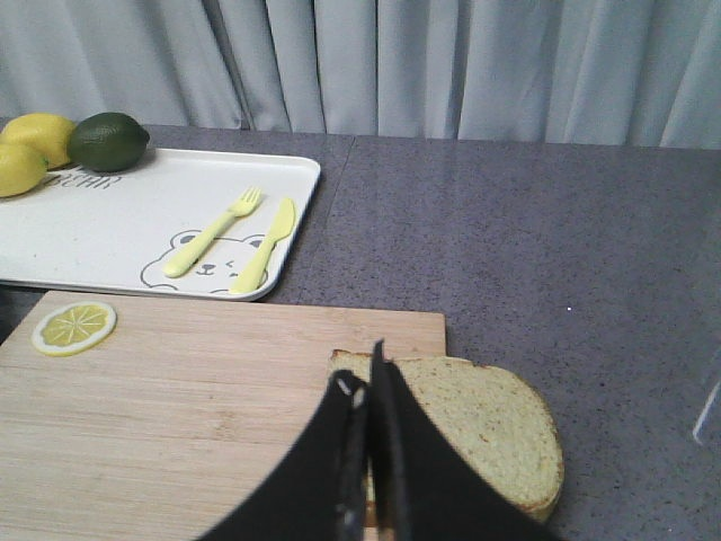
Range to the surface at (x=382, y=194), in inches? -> 24.5 inches.
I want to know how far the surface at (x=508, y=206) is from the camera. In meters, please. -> 0.599 meters.
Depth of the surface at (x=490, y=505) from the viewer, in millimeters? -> 67 millimeters.
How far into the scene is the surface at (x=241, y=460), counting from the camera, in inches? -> 13.1 inches.
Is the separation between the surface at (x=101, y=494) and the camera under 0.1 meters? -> No.
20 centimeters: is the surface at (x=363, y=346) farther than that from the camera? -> Yes.
